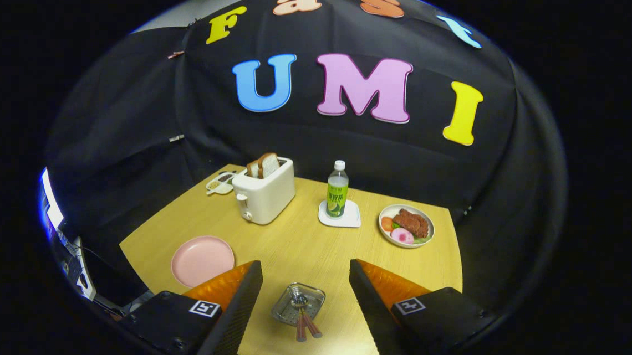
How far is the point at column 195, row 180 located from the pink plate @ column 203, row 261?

0.907 meters.

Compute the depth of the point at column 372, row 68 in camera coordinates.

0.531 meters.

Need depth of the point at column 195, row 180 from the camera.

1.097 meters.

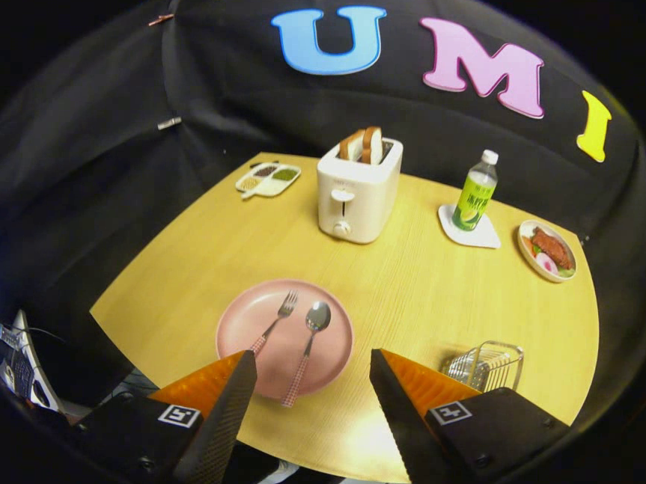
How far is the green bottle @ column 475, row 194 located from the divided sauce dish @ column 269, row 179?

0.557 meters.

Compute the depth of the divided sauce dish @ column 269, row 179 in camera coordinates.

0.704 meters.

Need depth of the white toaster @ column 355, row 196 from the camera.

0.414 meters.

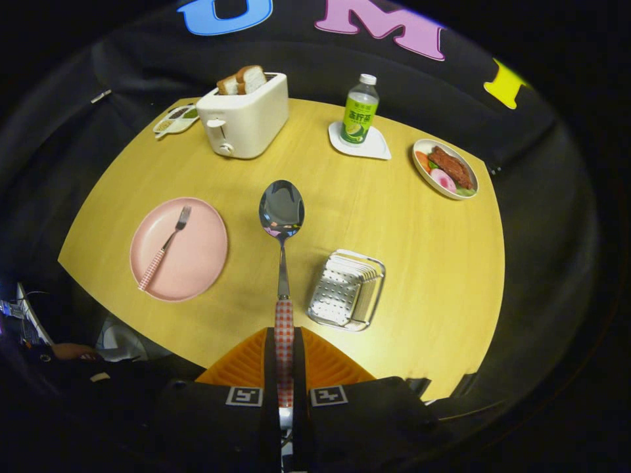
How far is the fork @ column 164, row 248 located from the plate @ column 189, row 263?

0.064 meters.

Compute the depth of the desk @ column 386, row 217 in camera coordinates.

0.412 meters.

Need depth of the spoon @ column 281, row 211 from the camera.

0.210 meters.

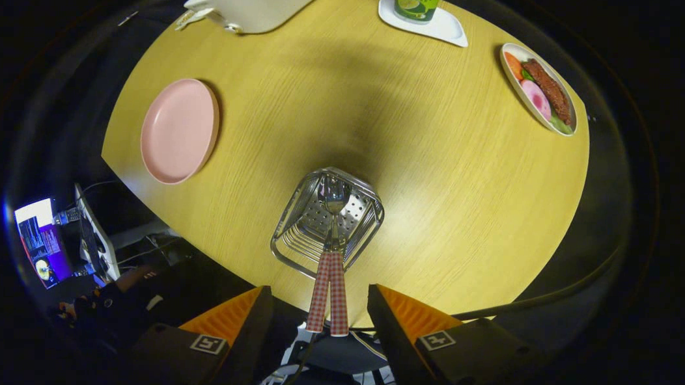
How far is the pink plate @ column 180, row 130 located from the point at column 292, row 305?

0.423 meters.

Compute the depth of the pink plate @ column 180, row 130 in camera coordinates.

0.292 meters.

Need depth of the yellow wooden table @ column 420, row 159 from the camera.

0.256 meters.

